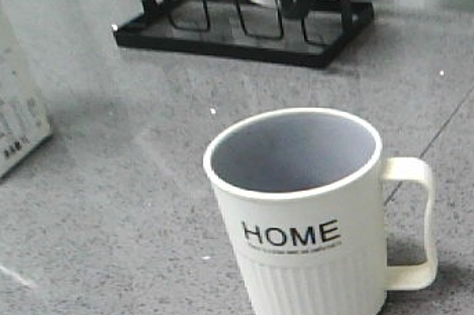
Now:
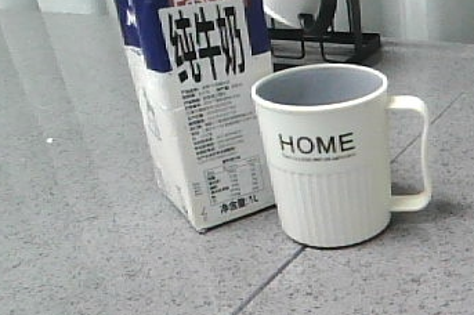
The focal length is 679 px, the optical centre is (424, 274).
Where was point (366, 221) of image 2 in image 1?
[357, 311]
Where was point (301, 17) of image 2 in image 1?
out of view
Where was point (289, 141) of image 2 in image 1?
[255, 231]
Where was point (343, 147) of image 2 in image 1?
[325, 237]
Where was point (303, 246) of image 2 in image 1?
out of view
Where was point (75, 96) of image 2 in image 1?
hidden
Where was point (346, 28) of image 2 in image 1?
out of view
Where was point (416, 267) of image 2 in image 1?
out of view
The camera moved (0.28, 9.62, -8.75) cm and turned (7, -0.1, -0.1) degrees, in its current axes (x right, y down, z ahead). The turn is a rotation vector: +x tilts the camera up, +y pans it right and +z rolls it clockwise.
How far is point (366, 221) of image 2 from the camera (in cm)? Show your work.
Same point in image 1: (357, 311)
Lens distortion: small
Corrected for the turn = (357, 311) rotated by (-7, 0.1, 0.1) degrees = (357, 395)
Parallax in y = 395 − 221 = 174 px
Pixels from centre = 395 − 274 = 121 px
Depth = (focal length × move down − pixels from centre × move ahead) ÷ parallax = (679 × 9.62 − 121 × (-8.75)) ÷ 174 = (6531.98 − (-1058.75)) ÷ 174 = 7590.73 ÷ 174 = 43.6 cm
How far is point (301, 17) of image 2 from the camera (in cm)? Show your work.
Same point in image 1: out of view, so can't triangulate
Estimated depth ≈ 68.4 cm
